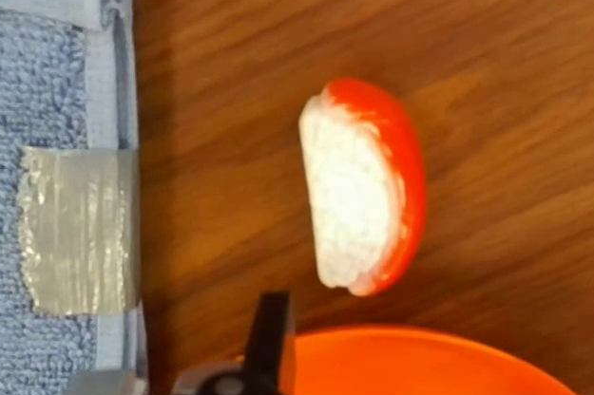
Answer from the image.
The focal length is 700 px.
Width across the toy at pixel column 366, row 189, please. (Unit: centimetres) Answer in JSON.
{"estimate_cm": 3.1}
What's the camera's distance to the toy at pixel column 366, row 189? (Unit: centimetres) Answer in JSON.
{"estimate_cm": 17.7}
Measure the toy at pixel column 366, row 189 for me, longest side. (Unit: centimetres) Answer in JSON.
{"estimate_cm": 5.7}
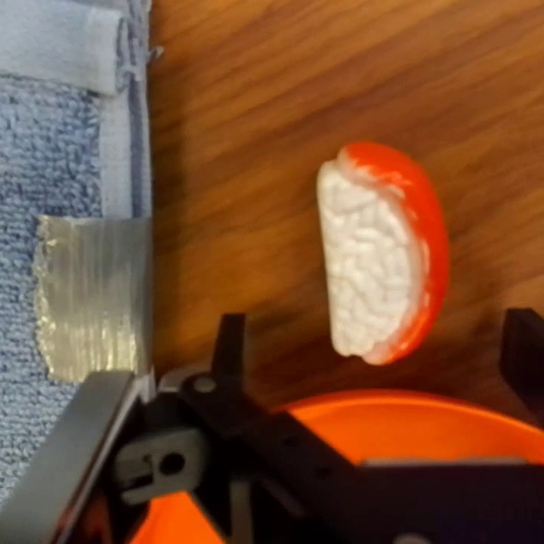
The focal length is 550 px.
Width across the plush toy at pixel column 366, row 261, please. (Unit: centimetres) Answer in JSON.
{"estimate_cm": 3.2}
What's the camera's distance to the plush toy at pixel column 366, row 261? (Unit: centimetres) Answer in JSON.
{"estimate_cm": 14.3}
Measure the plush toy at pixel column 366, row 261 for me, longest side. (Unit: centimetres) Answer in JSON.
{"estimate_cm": 5.7}
